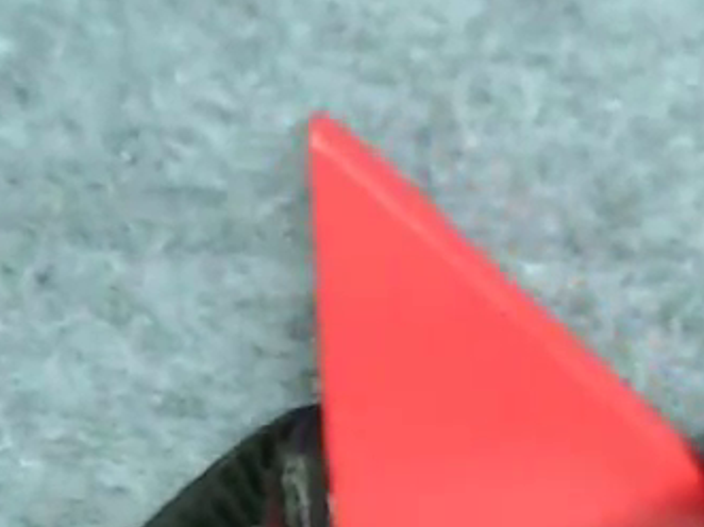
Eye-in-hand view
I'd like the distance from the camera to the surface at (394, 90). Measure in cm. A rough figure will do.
Approx. 10cm
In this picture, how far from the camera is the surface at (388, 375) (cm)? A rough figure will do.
Approx. 11cm
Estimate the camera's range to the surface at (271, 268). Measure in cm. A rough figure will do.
Approx. 11cm
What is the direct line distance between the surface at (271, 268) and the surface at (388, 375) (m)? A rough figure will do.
Approx. 0.02m
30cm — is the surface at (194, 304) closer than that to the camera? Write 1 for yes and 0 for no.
1
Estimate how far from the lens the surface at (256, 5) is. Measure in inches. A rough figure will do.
Approx. 4in
